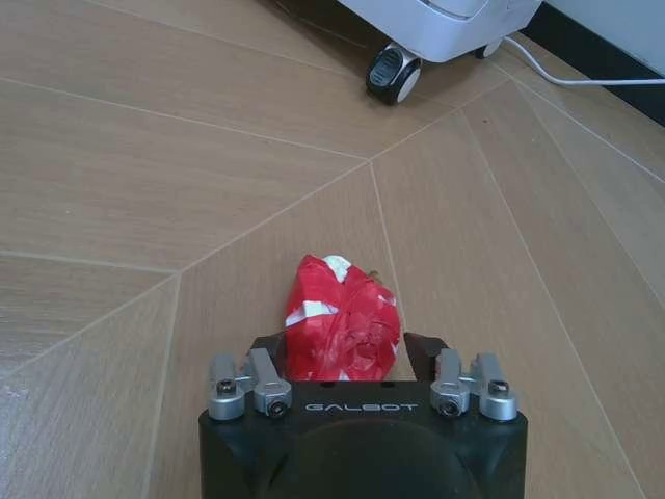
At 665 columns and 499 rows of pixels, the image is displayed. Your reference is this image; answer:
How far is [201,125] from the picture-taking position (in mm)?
332

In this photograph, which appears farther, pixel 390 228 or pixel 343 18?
pixel 343 18

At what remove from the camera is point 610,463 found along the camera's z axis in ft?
0.848

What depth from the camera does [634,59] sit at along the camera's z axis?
30.31 inches

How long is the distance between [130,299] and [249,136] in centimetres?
17.8

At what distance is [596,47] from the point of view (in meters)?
0.796

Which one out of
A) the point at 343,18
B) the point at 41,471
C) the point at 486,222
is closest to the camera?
the point at 41,471

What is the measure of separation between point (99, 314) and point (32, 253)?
54 mm

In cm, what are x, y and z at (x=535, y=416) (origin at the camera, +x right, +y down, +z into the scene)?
(13.6, 10.7, 26.3)

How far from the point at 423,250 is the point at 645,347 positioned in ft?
0.695

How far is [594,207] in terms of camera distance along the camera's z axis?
1.554ft

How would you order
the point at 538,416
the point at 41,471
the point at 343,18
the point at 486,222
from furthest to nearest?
the point at 343,18 → the point at 486,222 → the point at 538,416 → the point at 41,471

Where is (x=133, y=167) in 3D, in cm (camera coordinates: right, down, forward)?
(-13.5, -5.9, 28.1)

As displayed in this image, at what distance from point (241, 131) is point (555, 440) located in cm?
32.4

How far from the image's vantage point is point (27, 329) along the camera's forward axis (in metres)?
0.198

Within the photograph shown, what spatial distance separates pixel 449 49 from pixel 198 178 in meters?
0.287

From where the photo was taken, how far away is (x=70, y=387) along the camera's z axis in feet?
0.620

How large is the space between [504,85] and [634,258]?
33.1 cm

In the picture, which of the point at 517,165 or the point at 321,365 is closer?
the point at 321,365

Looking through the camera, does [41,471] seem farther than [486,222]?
No

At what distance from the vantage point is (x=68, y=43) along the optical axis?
33.7 cm

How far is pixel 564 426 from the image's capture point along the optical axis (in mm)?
265

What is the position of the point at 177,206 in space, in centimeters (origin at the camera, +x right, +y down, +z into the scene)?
(-10.2, -3.1, 27.3)
